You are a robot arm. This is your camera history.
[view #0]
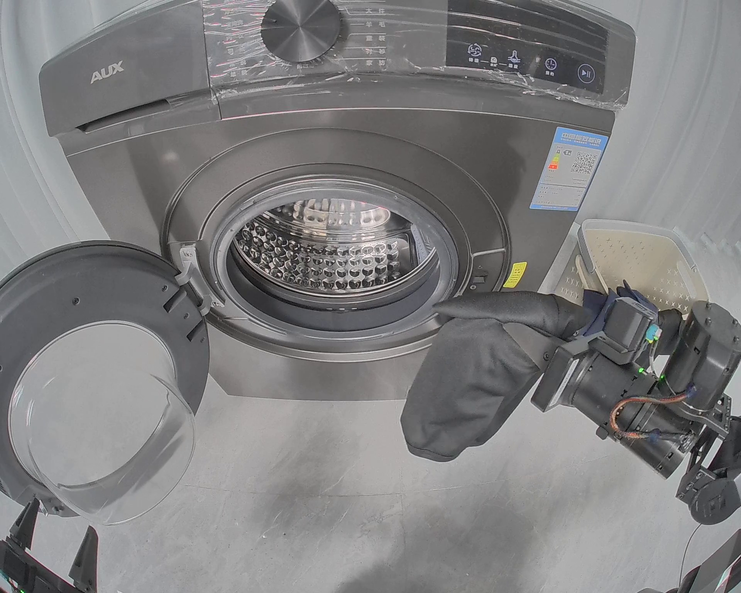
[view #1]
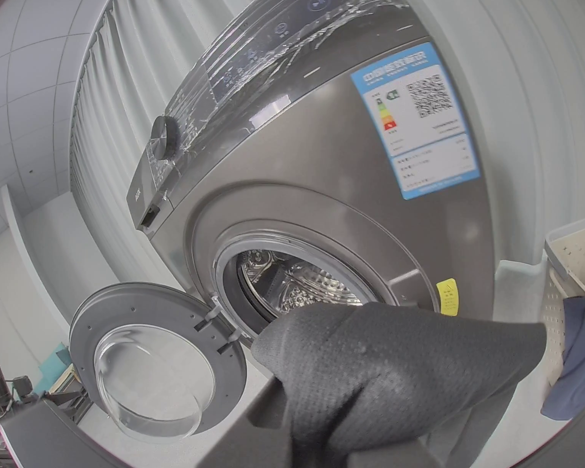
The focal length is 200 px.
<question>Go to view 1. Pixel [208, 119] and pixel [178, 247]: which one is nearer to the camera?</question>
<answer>Pixel [208, 119].</answer>
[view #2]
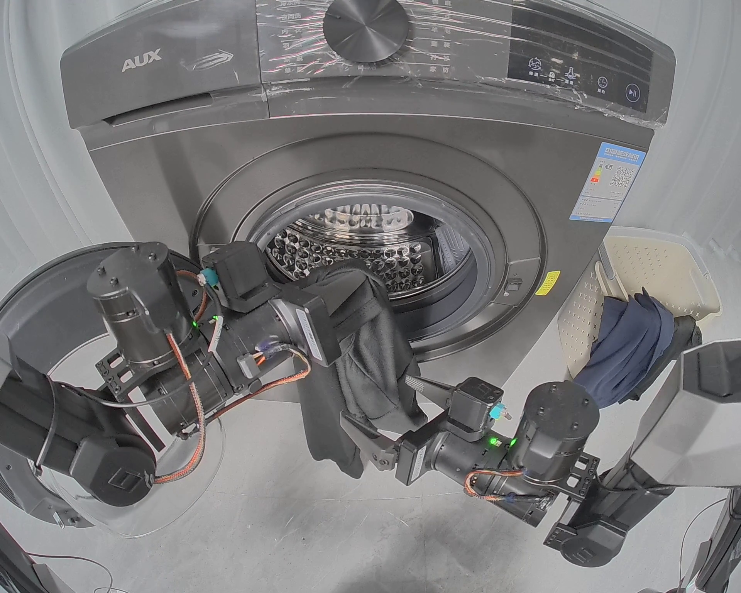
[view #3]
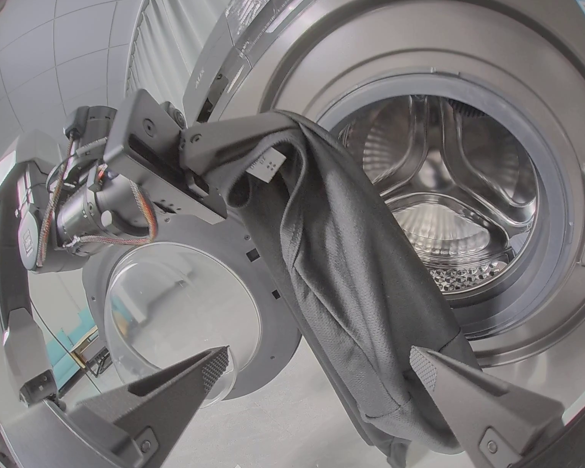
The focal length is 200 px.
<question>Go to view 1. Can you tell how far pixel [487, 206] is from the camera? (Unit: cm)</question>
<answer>That's 11.7 centimeters.</answer>
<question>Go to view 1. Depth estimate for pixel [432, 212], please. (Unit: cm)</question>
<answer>Looks like 14.3 centimeters.</answer>
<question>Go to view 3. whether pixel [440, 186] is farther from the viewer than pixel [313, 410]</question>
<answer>no</answer>
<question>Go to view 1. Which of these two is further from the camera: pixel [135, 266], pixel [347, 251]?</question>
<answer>My answer is pixel [135, 266].</answer>
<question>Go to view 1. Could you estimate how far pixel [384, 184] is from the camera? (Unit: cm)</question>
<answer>Its depth is about 15.4 centimeters.</answer>
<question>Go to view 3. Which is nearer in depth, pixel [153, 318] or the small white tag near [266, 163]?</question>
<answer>The small white tag near [266, 163], it seems.</answer>
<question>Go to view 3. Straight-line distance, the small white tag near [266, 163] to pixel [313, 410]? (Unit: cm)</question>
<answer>That's roughly 65.8 centimeters.</answer>
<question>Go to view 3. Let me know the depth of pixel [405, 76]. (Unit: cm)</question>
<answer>It's 11.7 centimeters away.</answer>
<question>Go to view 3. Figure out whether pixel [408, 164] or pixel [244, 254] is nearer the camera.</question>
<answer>I'd say pixel [244, 254].</answer>
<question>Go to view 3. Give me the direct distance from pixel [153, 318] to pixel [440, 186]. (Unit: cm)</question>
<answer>Roughly 64.5 centimeters.</answer>
